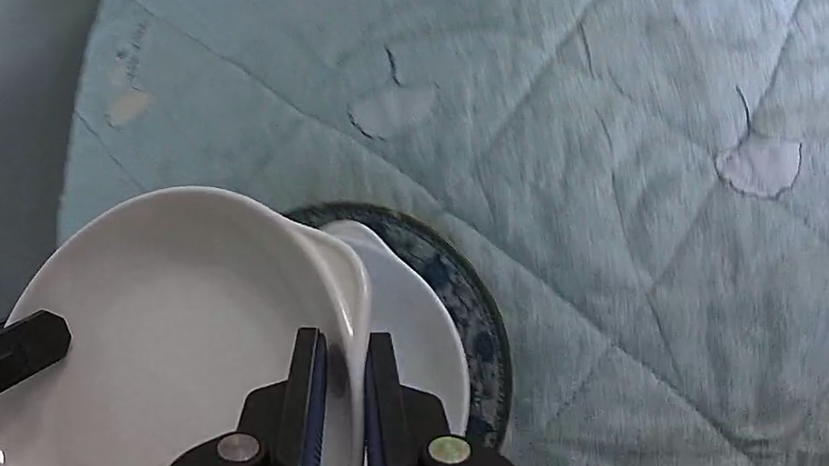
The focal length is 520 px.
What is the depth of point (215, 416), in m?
0.14
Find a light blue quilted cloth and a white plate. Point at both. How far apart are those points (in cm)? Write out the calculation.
Light blue quilted cloth: at (737, 307), depth ~ 18.2 cm
White plate: at (429, 353), depth ~ 21.8 cm
Offset in the image plane ~ 14.0 cm
Depth offset = 21.8 - 18.2 = 3.6 cm
Total distance = sqrt(offset in the image plane**2 + depth offset**2) = sqrt(14.0**2 + 3.6**2) = 14.5 cm
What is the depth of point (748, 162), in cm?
19.6
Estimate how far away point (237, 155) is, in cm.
32.3
